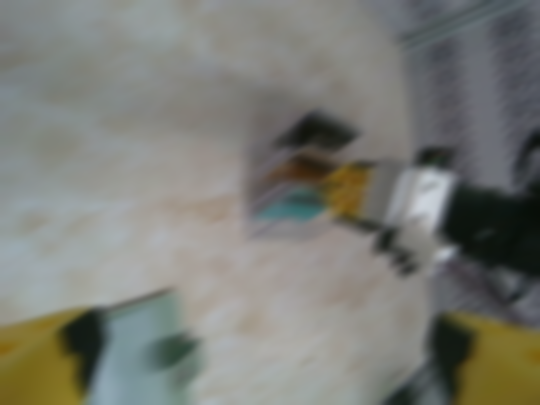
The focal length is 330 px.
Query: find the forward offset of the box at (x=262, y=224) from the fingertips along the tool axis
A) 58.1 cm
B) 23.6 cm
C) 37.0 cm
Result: B)
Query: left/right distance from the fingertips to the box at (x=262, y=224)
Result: left: 0.4 cm
